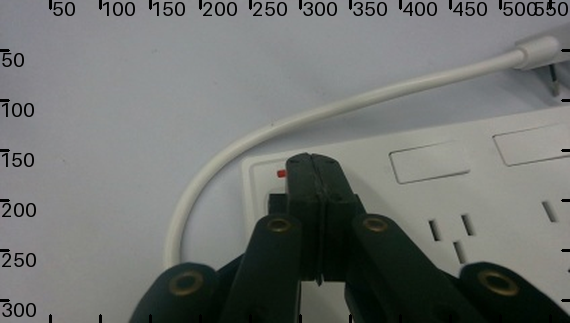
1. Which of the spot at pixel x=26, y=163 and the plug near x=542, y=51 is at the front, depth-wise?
The nearer one is the plug near x=542, y=51.
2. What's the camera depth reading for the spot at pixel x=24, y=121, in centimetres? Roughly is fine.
Depth: 17 centimetres.
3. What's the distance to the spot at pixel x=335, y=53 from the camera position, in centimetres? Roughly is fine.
Approximately 17 centimetres.
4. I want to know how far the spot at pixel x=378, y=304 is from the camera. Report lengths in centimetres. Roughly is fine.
Roughly 6 centimetres.
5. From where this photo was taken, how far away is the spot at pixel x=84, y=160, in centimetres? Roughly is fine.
About 15 centimetres from the camera.
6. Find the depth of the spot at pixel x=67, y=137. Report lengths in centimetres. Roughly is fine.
It's roughly 16 centimetres from the lens.
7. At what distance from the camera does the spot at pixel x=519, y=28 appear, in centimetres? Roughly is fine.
About 17 centimetres from the camera.
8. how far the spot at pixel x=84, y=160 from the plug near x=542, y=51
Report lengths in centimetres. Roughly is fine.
23 centimetres
